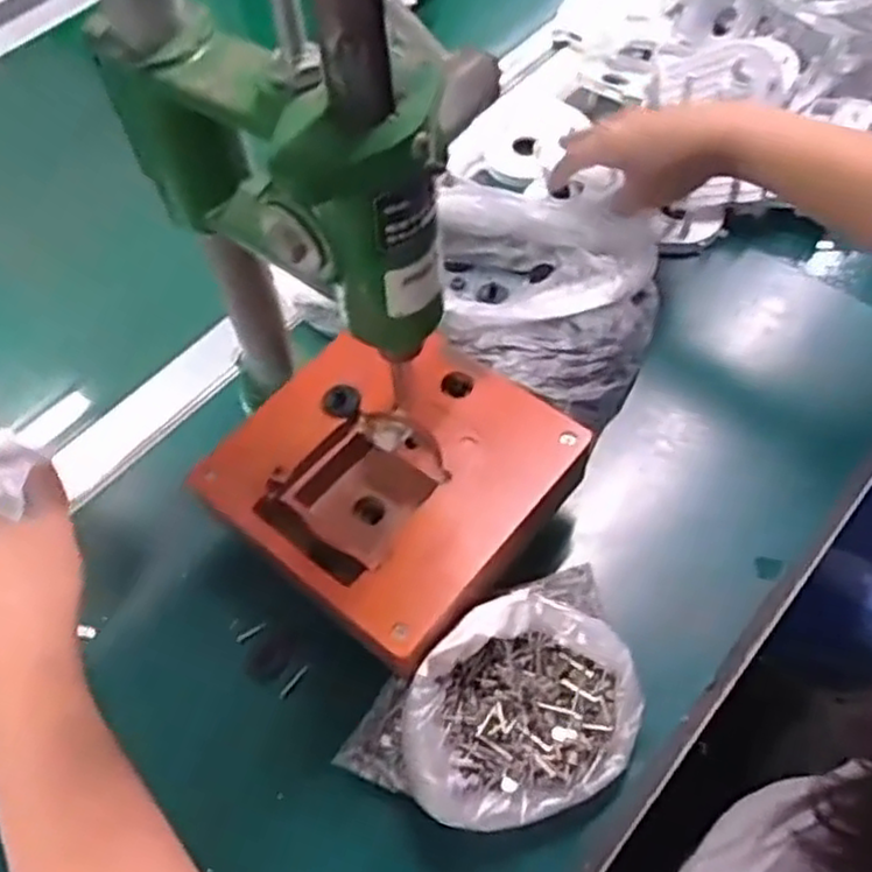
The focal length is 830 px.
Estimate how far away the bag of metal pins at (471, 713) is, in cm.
40.3
